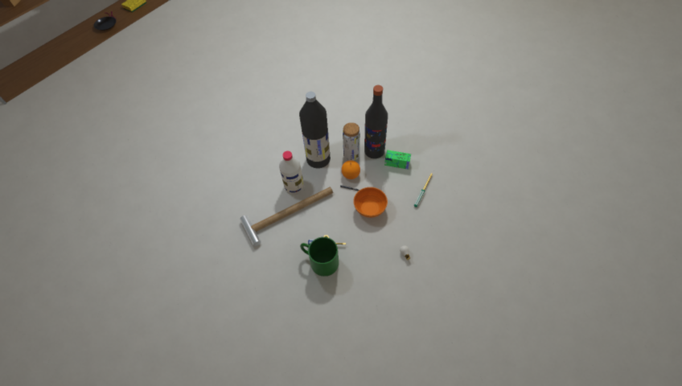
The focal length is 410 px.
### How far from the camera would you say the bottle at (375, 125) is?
4.4 ft

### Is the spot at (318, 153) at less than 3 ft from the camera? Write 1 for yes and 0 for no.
0

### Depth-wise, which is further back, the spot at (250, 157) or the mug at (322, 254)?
the spot at (250, 157)

